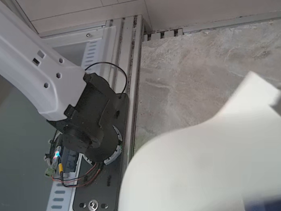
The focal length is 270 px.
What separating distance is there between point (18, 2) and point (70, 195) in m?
0.455

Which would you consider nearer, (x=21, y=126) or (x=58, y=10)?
(x=21, y=126)

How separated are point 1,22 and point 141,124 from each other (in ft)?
0.925

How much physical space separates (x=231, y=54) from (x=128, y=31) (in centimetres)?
22.9

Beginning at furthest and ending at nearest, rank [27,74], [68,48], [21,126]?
[68,48], [21,126], [27,74]

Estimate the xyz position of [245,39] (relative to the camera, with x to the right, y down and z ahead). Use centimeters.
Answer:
(19.9, -11.8, 52.3)

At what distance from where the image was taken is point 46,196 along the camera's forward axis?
0.449 metres

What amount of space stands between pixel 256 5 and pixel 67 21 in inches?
17.37

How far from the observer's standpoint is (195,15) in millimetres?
613

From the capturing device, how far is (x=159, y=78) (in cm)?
52.3

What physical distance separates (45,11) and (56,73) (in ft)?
1.348

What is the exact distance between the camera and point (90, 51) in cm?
60.7

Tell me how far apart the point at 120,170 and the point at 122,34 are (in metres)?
0.303

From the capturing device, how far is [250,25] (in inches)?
21.21

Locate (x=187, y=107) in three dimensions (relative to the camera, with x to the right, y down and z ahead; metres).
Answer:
(0.079, 0.002, 0.473)

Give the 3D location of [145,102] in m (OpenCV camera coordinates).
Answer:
(0.009, -0.005, 0.498)

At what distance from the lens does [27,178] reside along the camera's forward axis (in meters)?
0.477

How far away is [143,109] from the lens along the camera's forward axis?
0.493 metres

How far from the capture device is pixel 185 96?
19.15 inches

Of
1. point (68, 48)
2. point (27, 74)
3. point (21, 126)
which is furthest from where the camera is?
point (68, 48)

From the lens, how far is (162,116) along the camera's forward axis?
0.476 meters
